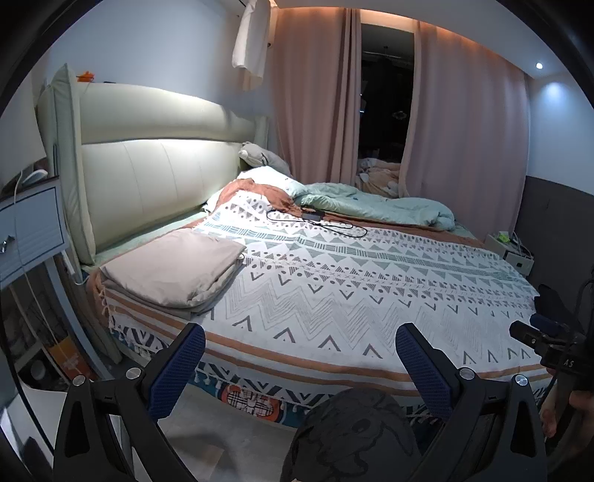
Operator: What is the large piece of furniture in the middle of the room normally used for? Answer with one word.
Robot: Sleeping
Operator: What depth does the camera see the crumpled pale green duvet at (375, 206) at?
Robot: The crumpled pale green duvet at (375, 206) appears at a camera distance of 147.8 centimeters.
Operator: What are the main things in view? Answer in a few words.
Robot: Bed, headboard, curtains, duvet, folded cloth, bedside table, gripper jaws
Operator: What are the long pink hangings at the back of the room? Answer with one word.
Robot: Curtains
